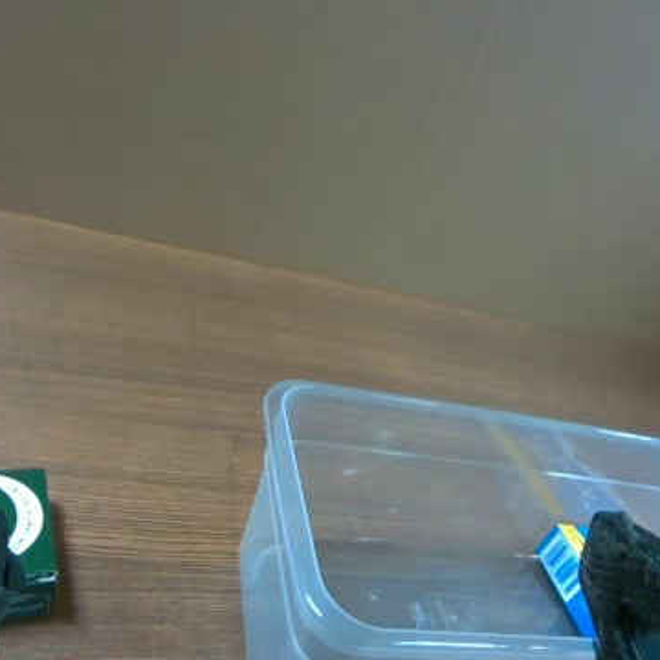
**Question:** how far forward must the claw go to be level with the container at pixel (418, 492)
Tell me briefly.
**Answer:** 187 mm more.

**Question:** so is the container at pixel (418, 492) left of the tool tip or what
(yes/no)
**Answer:** No

**Question:** Does the green box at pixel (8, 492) lie closer than 300 mm to the tips of the claw? (yes/no)
**Answer:** Yes

